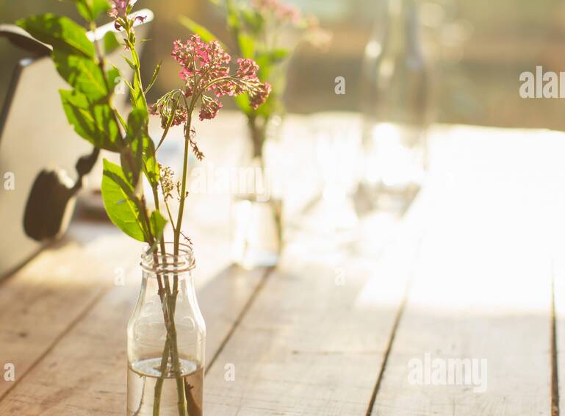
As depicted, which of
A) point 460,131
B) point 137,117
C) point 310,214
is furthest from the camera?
point 460,131

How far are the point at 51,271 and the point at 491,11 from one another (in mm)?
3711

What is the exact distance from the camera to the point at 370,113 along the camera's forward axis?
67.7 inches

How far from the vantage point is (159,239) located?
0.81 metres

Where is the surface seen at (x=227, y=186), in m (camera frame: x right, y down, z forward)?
(-0.09, -0.04, 1.74)

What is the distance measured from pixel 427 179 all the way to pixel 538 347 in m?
0.72

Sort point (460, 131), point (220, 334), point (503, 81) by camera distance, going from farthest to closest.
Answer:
point (503, 81), point (460, 131), point (220, 334)

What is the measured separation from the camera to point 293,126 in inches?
83.3

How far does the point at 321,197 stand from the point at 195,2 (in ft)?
10.4

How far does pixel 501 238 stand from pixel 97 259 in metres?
0.59

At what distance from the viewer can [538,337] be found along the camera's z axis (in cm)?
115

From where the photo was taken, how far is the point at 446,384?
1016 millimetres

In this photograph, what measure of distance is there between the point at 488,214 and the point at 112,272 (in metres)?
0.64

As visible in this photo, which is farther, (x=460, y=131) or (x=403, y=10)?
(x=460, y=131)

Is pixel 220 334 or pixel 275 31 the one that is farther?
pixel 275 31

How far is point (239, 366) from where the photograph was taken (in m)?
1.04

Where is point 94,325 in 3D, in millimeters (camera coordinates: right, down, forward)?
(-212, 132, 1135)

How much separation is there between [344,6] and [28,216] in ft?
11.8

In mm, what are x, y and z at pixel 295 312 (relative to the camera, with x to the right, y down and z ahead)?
(15, 122, 1192)

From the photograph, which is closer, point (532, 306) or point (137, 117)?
point (137, 117)

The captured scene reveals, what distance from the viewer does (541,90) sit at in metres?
4.03

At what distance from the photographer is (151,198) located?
178 cm

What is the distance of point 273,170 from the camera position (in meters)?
1.37
